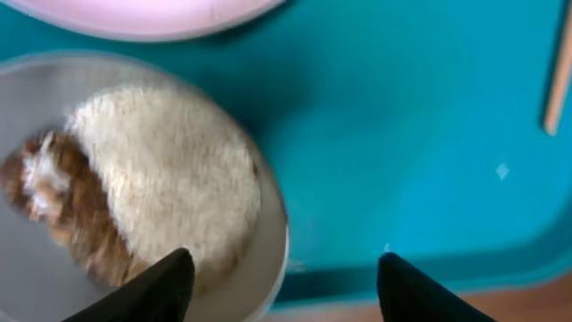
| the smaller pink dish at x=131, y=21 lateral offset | 2 inches left |
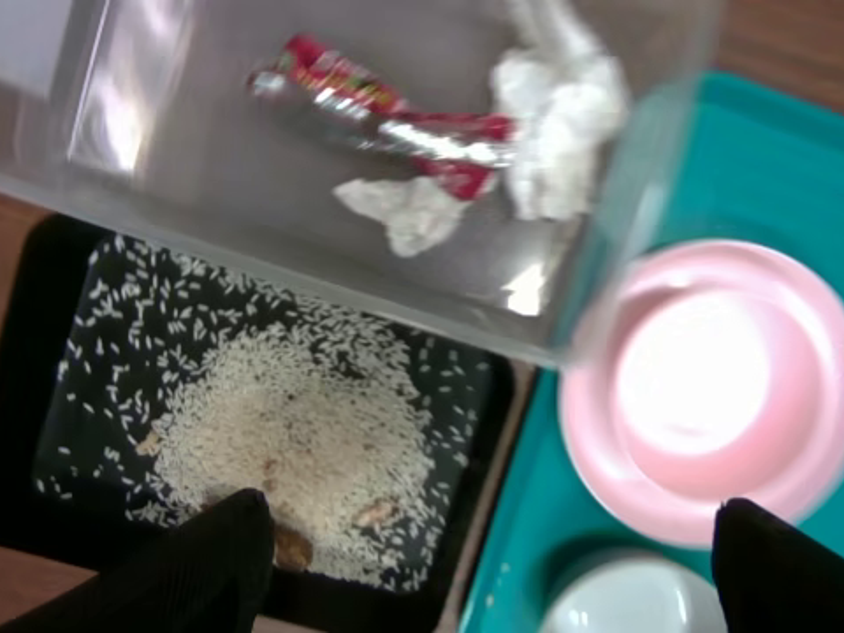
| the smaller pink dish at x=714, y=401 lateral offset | 5 inches right |
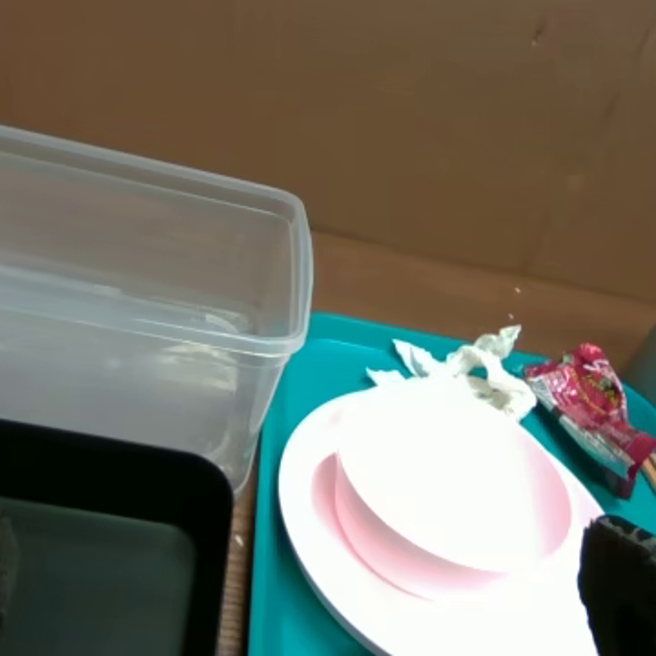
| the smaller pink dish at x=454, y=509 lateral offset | 3 inches right |
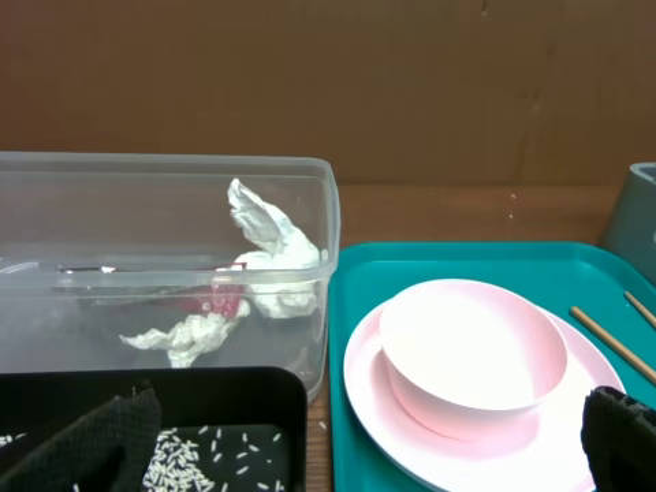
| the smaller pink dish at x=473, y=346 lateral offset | 3 inches right |
